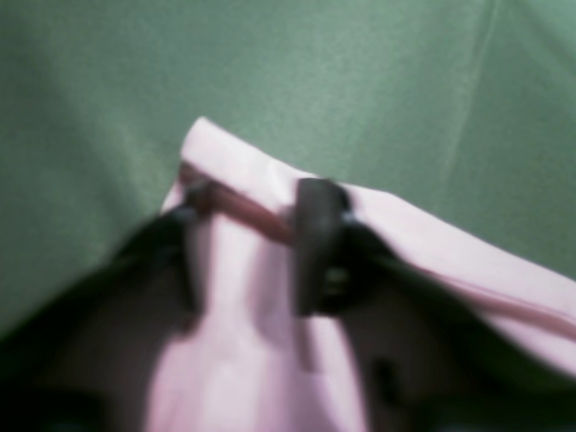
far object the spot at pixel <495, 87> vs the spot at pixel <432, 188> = the spot at pixel <495, 87>
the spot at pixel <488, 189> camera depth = 152 mm
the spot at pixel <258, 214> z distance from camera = 118 mm
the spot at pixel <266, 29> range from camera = 153 mm
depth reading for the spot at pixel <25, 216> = 110 mm
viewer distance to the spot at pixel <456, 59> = 169 mm
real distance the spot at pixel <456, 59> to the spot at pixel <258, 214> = 131 mm
